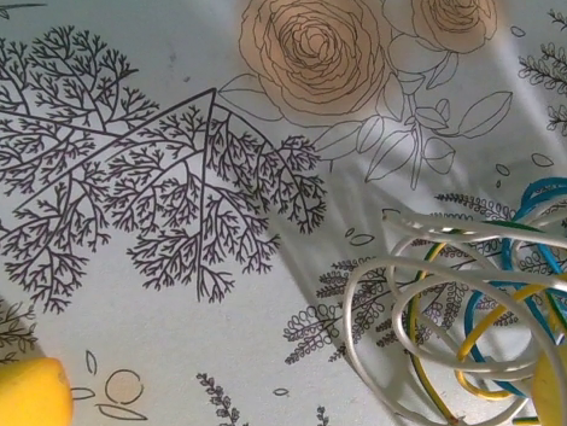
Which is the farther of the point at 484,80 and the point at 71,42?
the point at 484,80

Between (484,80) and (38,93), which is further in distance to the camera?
(484,80)

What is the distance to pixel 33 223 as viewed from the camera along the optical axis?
9.8 cm

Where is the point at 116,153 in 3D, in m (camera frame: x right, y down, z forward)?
(-0.036, -0.013, 0.103)

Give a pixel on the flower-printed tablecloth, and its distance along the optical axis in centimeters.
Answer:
[140,93], 10.5 centimeters

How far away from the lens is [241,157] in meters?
0.109

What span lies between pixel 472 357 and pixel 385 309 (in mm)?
25

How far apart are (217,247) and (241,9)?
0.057 meters

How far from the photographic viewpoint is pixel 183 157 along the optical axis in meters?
0.106

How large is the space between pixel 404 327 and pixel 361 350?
0.012 meters

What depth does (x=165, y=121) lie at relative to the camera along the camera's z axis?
4.15 inches

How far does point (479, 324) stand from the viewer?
0.371 ft

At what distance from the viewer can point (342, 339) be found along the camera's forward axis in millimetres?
110

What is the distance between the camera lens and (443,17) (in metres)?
0.124

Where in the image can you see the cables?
(502,311)

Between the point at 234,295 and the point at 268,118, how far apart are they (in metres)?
0.042

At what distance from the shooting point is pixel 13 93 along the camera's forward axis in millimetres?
99

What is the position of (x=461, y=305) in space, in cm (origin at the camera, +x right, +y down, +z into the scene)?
(4.5, 2.3, 11.8)
